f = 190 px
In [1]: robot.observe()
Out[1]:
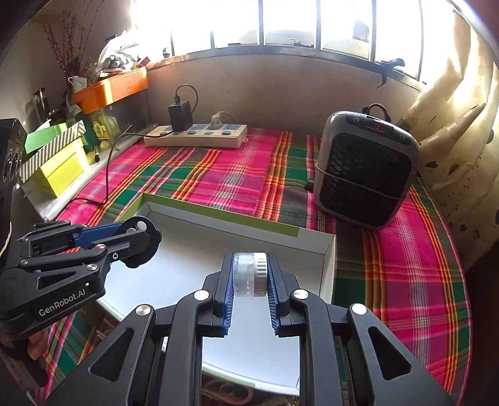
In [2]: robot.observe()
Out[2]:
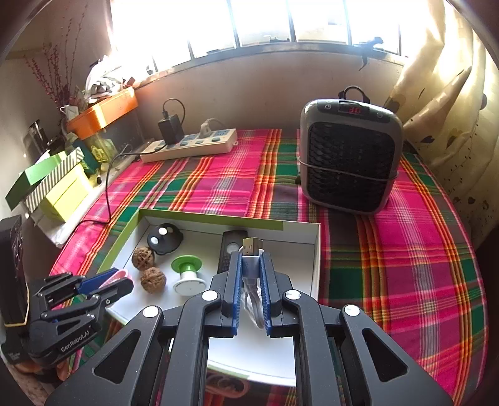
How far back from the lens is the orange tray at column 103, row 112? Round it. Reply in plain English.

The orange tray at column 103, row 112 sits about 0.37 meters away.

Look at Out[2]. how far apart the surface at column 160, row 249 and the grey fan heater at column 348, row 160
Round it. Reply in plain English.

About 0.23 meters.

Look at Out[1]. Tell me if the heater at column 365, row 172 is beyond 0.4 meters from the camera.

No

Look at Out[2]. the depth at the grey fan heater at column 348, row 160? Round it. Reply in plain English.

The camera is 0.17 meters from the grey fan heater at column 348, row 160.

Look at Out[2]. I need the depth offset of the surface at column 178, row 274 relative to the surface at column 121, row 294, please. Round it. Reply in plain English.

The gap is 0.06 meters.

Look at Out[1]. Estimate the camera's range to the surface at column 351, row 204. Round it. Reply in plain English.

Depth: 0.20 meters.

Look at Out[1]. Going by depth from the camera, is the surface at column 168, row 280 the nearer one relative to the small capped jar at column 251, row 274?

No

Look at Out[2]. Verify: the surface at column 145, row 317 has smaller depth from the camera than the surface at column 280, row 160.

Yes

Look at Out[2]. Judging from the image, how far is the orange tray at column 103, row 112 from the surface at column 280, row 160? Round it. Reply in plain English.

About 0.50 meters, straight-line.

